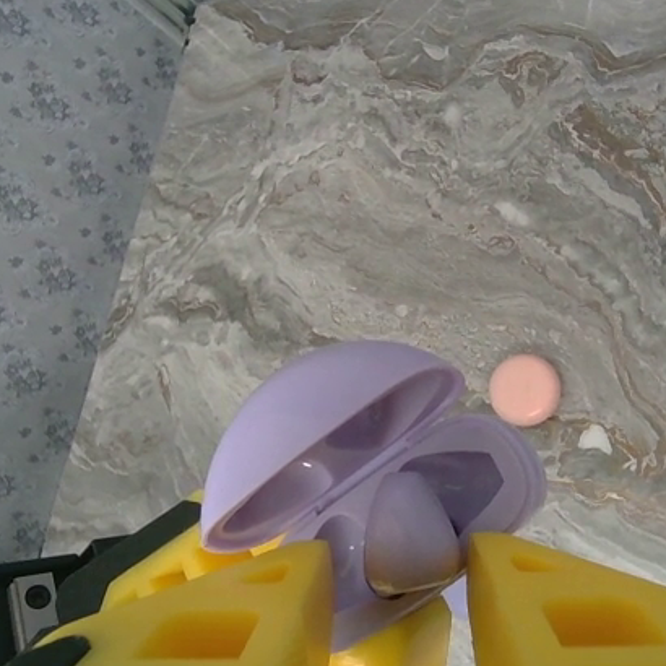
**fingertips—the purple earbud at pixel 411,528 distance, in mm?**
approximately 6mm

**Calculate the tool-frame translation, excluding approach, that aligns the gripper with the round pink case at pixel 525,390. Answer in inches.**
right 3.5in / down 5.9in

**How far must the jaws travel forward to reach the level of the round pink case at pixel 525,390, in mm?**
approximately 299mm

